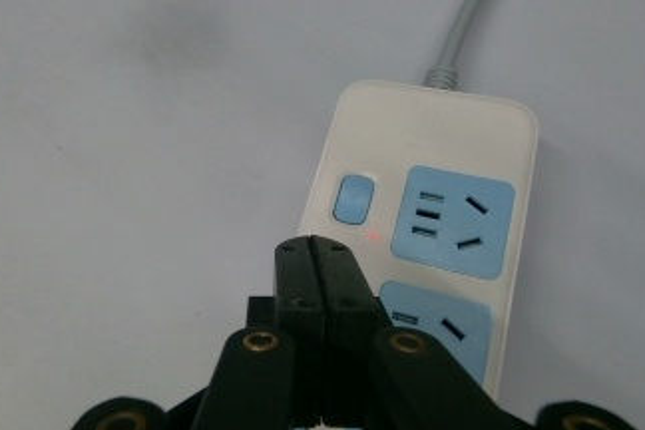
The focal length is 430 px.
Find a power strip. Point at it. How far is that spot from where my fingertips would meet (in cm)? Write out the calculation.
Where the fingertips would meet: at (298, 263), depth ≈ 11.2 cm
Power strip: at (419, 198), depth ≈ 14.4 cm
Ahead = object depth - fingertip depth = 14.4 - 11.2 = 3.2 cm
Right of the fingertips ≈ 4.3 cm
Down from the fingertips ≈ -2.0 cm
Straight-line distance = √(ahead² + right² + down²) = √(3.2² + 4.3² + (-2.0)²) = 5.7 cm
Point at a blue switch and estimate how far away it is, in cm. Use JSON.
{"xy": [353, 200], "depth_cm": 14.9}
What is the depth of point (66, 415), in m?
0.173
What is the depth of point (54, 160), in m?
0.213
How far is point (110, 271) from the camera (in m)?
0.189
